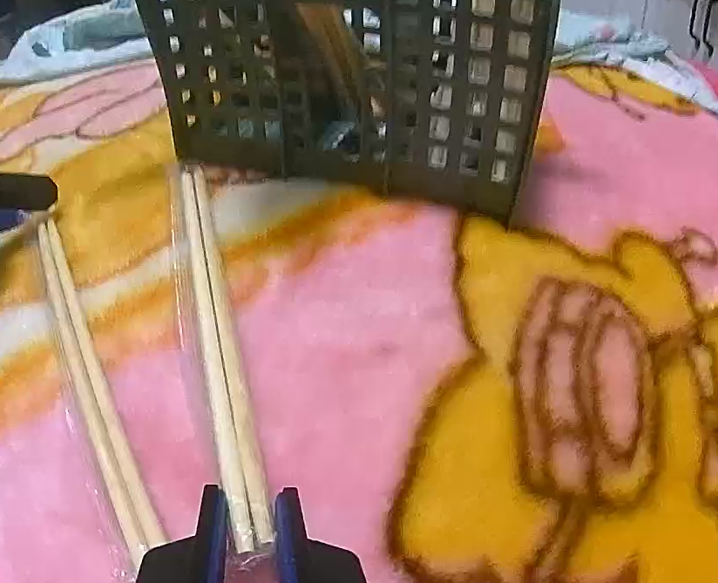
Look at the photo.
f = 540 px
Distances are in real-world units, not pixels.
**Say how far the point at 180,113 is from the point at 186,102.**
Best guess: 0.7cm.

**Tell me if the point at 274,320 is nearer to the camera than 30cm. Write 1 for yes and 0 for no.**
1

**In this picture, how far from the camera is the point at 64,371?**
16.6cm or so.

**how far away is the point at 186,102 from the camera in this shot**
Close to 24.3cm.

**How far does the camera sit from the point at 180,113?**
Close to 24.7cm.

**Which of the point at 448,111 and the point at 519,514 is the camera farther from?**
That's the point at 448,111.

